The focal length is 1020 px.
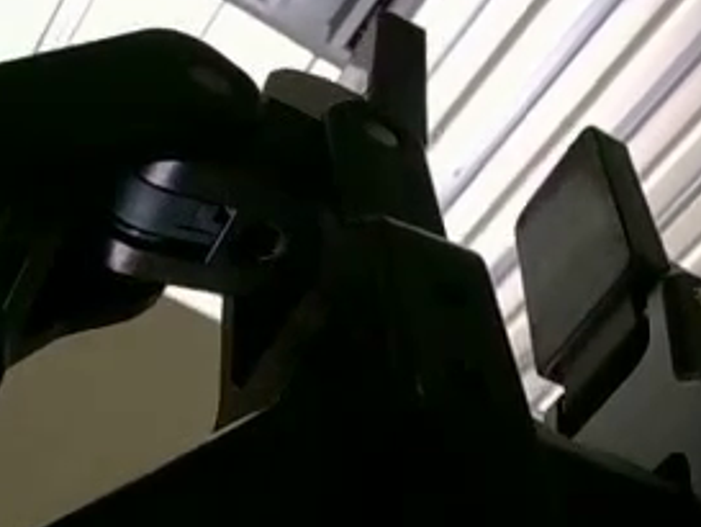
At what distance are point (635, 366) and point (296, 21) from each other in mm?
258

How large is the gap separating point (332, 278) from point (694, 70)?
308 mm

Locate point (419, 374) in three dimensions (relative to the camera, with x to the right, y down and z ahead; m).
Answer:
(0.005, 0.008, 0.079)

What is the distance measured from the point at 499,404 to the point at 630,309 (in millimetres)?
48

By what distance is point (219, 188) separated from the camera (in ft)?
0.340

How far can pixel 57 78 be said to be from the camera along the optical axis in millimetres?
97

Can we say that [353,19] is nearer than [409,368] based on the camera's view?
No

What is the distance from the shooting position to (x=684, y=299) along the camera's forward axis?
116 millimetres

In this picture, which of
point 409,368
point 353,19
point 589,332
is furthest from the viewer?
point 353,19

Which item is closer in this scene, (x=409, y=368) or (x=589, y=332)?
(x=409, y=368)

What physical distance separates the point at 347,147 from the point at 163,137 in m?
0.021

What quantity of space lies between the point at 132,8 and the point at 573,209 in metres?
0.261

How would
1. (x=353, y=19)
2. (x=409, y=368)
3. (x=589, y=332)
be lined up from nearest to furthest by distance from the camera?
(x=409, y=368) < (x=589, y=332) < (x=353, y=19)

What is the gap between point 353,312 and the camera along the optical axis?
0.090 metres

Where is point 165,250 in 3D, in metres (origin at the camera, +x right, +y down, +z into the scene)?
(-0.019, -0.001, 0.107)

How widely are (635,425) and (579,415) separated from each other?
18 millimetres

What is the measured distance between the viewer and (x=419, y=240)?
0.308 feet

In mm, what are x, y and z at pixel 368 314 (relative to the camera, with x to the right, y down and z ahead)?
(2, 4, 87)

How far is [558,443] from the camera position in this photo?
0.285ft

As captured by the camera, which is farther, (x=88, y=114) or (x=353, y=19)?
(x=353, y=19)

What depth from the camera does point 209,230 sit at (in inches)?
4.19

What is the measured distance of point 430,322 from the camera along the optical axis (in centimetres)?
8.5

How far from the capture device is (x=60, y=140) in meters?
0.092
